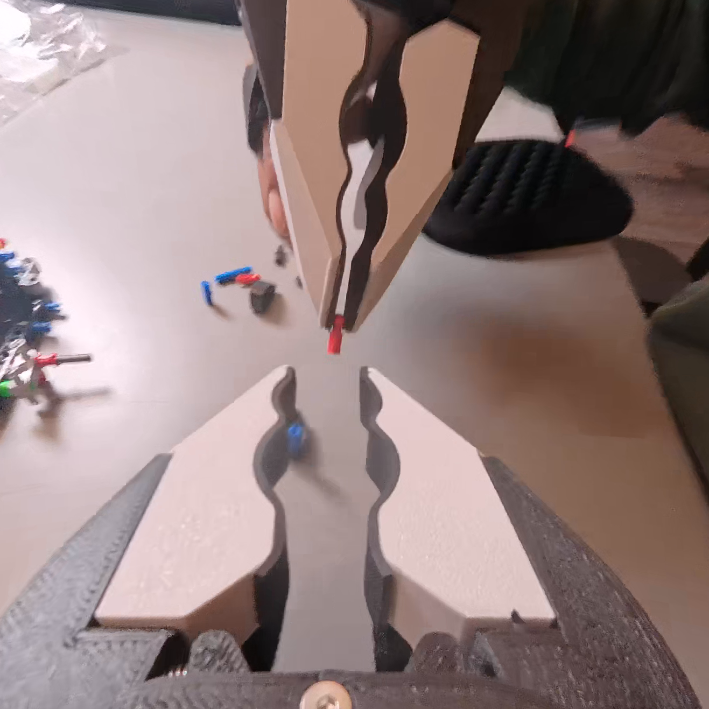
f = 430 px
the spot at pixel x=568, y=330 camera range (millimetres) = 286
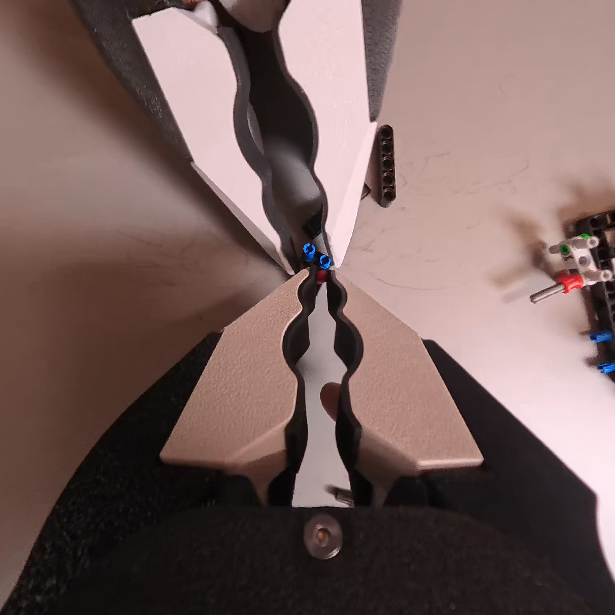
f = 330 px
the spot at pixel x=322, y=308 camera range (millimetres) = 168
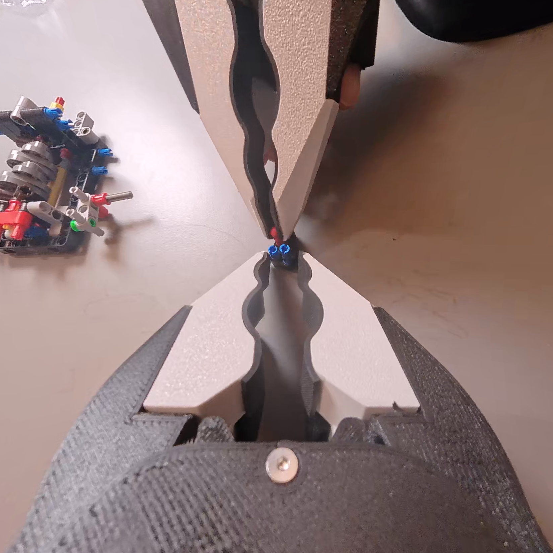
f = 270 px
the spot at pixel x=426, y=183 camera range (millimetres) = 160
